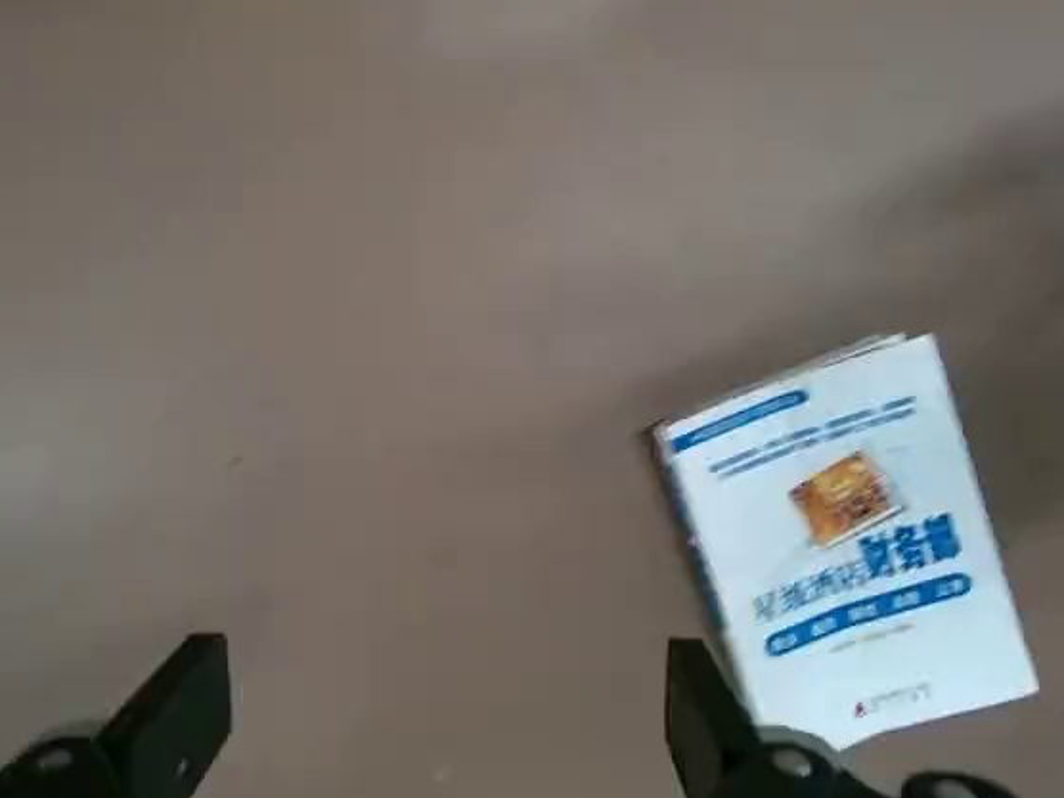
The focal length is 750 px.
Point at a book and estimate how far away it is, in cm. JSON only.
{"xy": [825, 490], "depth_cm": 44.2}
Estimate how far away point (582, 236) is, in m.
0.447
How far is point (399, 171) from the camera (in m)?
0.426
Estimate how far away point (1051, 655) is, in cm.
52.3
